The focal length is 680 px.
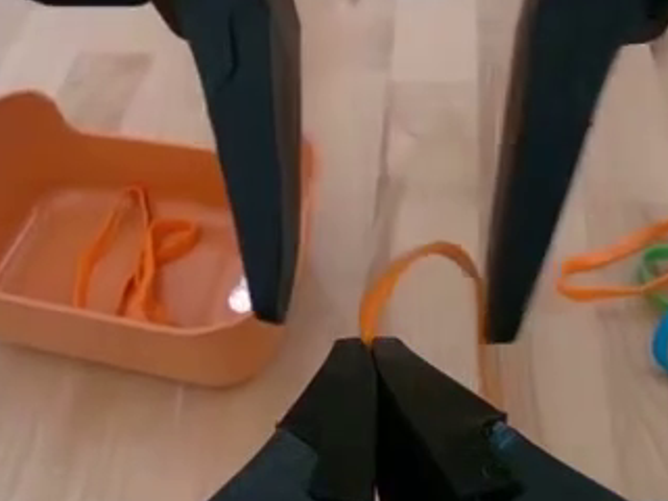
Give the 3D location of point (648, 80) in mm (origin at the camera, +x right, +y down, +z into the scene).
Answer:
(164, -89, 362)

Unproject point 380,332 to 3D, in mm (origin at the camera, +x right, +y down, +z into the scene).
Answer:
(19, 33, 275)

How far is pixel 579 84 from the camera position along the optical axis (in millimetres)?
101

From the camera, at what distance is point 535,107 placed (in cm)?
10.1

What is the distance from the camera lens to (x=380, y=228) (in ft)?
1.010

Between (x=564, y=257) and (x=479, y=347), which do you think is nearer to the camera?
(x=479, y=347)

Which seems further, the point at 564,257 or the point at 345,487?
the point at 564,257

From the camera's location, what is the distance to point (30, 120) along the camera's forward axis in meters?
0.290

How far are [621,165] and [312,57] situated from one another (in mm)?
175

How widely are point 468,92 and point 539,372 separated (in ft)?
0.538

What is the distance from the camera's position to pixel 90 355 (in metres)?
0.254

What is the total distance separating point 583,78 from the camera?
3.98 inches

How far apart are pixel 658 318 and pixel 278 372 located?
153 mm

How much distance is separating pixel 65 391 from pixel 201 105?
0.567 feet

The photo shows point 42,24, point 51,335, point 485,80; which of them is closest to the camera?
point 51,335

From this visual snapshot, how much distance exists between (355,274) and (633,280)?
11.5 centimetres

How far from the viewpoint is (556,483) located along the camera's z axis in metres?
0.062

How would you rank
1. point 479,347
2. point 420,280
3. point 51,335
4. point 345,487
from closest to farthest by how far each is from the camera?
1. point 345,487
2. point 51,335
3. point 479,347
4. point 420,280

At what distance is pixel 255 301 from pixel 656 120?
30.1 cm

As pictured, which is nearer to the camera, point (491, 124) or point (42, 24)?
point (491, 124)

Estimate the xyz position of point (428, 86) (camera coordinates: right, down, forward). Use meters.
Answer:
(0.050, -0.088, 0.367)

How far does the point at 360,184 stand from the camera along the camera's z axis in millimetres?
325

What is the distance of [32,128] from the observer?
0.958ft
